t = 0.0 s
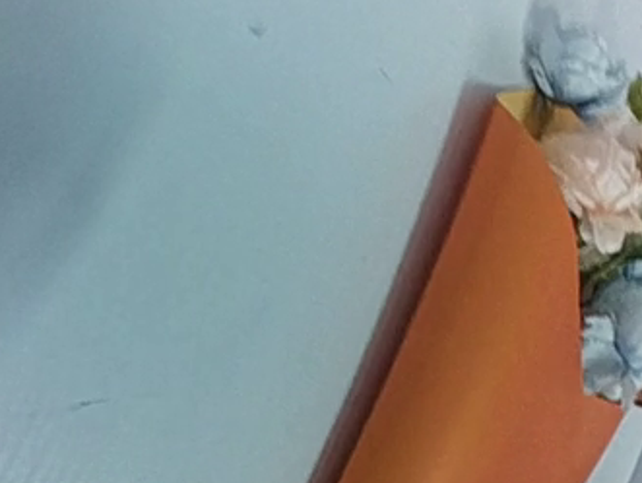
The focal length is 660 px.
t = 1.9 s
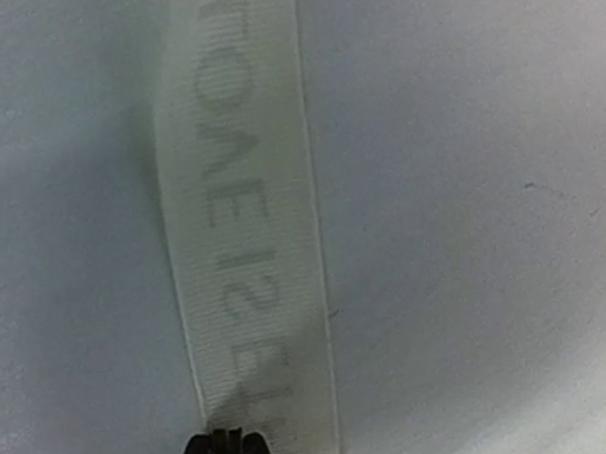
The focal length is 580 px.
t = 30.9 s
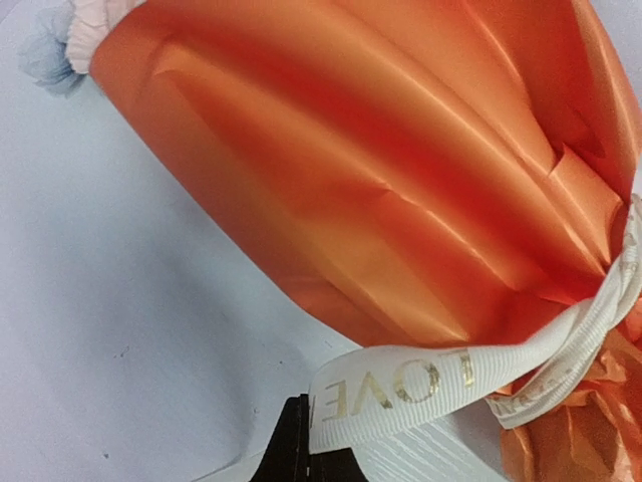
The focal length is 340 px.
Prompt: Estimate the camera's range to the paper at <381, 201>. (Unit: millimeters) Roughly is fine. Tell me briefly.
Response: It's roughly 69 mm from the lens.

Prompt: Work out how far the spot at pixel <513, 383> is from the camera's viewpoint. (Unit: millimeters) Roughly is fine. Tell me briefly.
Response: The depth is 71 mm.

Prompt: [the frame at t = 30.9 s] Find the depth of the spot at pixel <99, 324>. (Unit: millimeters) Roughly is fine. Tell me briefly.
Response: It's 139 mm away.

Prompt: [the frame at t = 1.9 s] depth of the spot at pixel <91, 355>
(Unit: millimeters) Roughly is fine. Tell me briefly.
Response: About 86 mm from the camera.

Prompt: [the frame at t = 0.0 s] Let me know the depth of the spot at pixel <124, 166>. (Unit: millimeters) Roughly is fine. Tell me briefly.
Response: It's 164 mm away.

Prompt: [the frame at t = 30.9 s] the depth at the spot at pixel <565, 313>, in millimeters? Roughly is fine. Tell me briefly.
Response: Somewhere near 65 mm.

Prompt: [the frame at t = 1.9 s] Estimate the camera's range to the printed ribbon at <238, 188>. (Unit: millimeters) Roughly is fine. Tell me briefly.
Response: 85 mm or so.

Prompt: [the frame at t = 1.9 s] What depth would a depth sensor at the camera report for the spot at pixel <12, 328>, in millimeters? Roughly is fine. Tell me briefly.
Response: Maybe 81 mm.

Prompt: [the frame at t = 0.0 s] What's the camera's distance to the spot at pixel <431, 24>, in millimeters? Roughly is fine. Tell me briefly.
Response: About 251 mm.

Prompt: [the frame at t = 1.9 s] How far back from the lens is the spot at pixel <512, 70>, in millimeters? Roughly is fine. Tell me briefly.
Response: It's roughly 95 mm from the lens.

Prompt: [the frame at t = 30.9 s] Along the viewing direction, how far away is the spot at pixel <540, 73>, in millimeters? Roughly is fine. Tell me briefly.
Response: Its depth is about 75 mm.

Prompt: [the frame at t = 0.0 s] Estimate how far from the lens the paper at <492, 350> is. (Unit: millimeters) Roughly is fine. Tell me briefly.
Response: The camera is 246 mm from the paper at <492, 350>.

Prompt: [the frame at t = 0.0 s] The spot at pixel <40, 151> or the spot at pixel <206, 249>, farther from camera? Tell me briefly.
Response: The spot at pixel <206, 249> is more distant.

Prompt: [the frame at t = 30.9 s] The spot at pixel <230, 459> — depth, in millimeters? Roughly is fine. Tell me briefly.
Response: About 126 mm from the camera.

